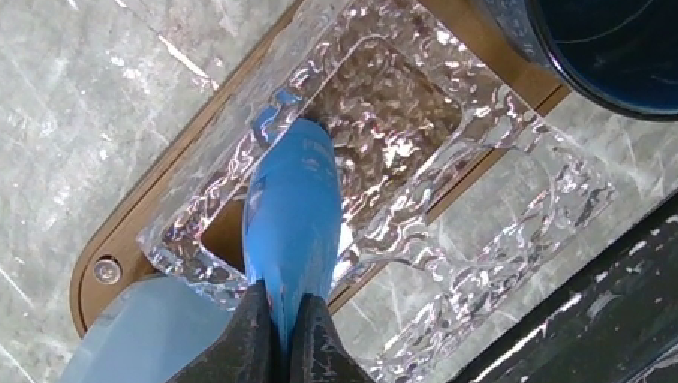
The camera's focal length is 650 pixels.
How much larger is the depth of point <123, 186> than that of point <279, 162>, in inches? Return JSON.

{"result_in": 4.1}

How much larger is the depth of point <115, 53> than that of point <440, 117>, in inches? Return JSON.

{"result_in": 3.6}

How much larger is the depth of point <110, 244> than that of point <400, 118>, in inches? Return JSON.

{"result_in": 3.7}

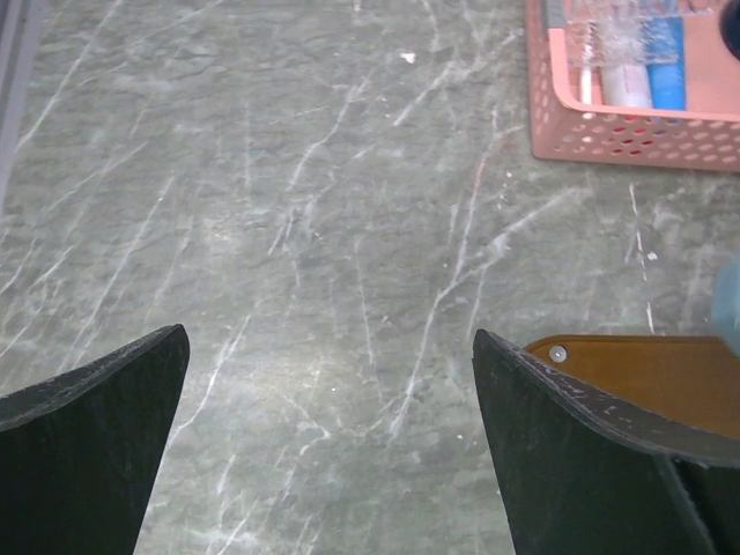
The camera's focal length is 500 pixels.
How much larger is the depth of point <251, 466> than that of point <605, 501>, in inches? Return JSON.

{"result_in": 10.4}

